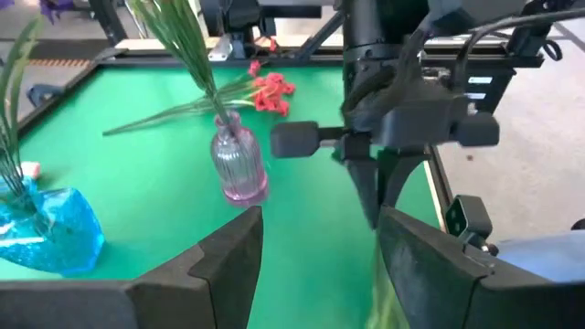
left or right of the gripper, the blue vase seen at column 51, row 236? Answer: left
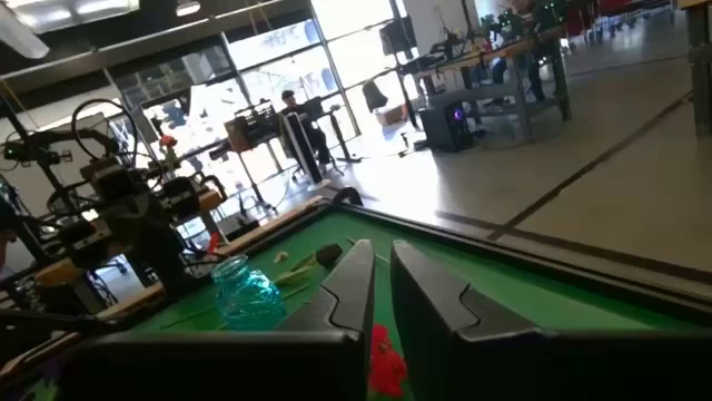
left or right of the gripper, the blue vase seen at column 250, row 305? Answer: left
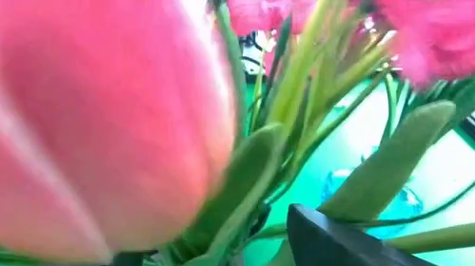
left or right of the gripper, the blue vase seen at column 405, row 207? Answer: right
